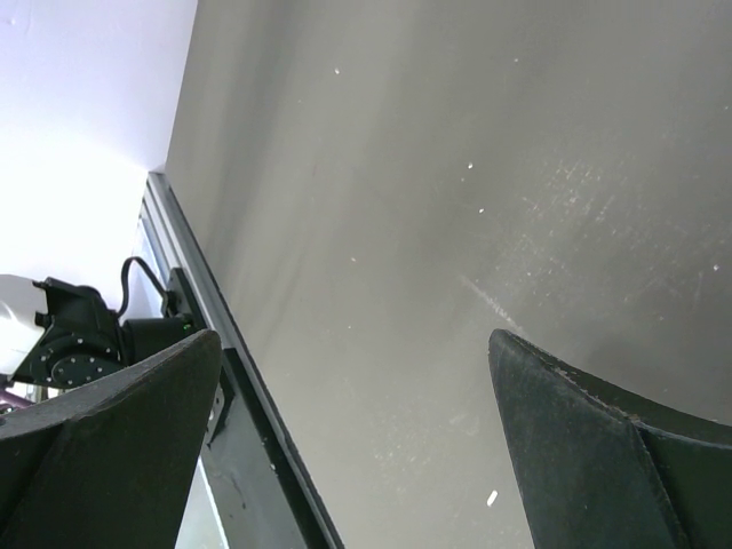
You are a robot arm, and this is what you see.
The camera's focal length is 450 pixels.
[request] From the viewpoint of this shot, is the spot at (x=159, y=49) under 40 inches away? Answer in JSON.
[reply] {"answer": true}
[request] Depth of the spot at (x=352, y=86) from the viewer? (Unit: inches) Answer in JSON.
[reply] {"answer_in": 10.5}
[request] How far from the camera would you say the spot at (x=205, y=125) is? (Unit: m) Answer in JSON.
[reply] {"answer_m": 0.464}
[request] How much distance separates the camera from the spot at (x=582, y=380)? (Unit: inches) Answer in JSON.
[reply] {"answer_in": 3.9}
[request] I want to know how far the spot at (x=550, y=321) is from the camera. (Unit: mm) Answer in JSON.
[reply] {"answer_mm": 169}
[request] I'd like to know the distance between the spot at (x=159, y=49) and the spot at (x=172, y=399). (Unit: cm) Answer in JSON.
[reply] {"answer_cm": 59.0}
